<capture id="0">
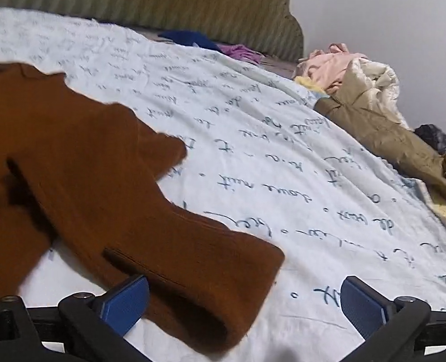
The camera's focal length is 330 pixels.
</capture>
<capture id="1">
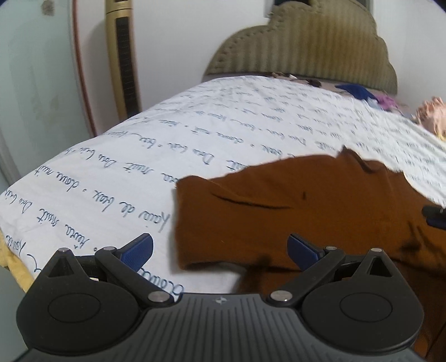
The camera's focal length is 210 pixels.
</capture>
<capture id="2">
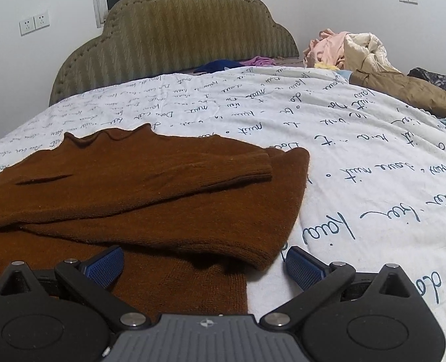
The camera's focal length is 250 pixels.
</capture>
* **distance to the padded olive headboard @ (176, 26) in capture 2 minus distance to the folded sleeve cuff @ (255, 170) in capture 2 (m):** 1.12
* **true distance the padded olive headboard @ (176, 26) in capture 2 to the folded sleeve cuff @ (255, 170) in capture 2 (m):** 1.51
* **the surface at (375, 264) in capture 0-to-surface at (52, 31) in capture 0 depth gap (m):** 0.39
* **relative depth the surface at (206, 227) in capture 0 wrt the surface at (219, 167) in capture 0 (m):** -0.12
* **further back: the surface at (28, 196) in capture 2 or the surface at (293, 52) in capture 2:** surface at (293, 52) in capture 2
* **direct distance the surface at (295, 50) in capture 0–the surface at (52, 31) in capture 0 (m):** 2.02
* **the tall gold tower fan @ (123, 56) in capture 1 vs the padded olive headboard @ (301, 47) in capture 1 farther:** padded olive headboard
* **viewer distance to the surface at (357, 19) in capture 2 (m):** 1.54
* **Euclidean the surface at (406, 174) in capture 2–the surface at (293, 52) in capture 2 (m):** 2.31
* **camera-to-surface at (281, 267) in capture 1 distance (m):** 0.18
